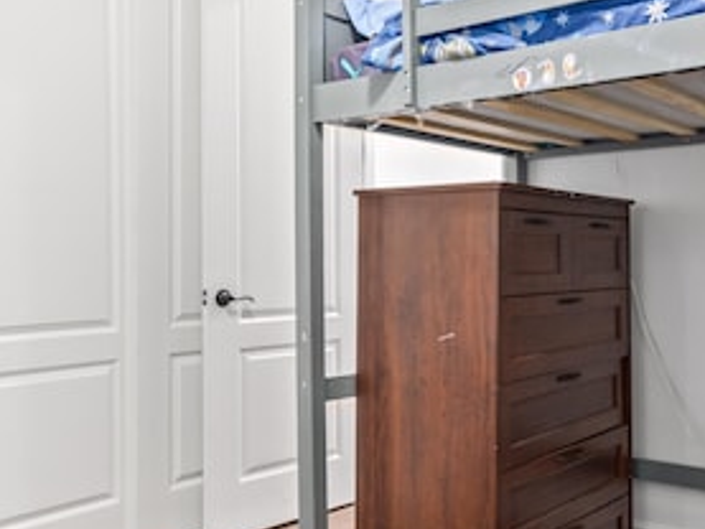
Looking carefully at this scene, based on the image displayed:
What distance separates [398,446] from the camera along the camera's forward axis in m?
2.36

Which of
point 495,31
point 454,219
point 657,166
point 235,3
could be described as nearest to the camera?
point 495,31

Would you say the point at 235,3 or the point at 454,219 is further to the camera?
the point at 235,3

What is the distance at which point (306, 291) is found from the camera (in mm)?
2401

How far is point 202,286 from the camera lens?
3323mm

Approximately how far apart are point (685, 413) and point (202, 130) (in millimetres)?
2042

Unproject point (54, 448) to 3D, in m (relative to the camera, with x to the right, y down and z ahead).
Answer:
(-0.97, 0.61, 3.01)

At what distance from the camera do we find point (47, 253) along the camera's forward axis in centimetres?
299

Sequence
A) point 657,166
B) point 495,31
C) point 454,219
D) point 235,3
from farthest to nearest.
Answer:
1. point 235,3
2. point 657,166
3. point 454,219
4. point 495,31

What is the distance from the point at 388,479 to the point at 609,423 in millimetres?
778

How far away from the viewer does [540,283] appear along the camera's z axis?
7.63 ft

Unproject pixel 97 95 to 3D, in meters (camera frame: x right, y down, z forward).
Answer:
(-0.87, -0.59, 3.11)

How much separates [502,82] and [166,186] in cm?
174

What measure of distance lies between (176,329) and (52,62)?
1026 millimetres

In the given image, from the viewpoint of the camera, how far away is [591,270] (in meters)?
2.55

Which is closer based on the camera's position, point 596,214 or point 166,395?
point 596,214

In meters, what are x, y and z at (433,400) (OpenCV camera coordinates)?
(0.23, 0.37, 2.28)

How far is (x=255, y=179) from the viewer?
342 centimetres

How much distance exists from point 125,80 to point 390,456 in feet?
5.56

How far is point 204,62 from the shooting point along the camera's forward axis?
10.7 feet

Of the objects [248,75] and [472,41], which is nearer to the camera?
[472,41]

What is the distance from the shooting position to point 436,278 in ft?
7.48

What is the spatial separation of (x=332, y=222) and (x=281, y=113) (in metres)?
0.52
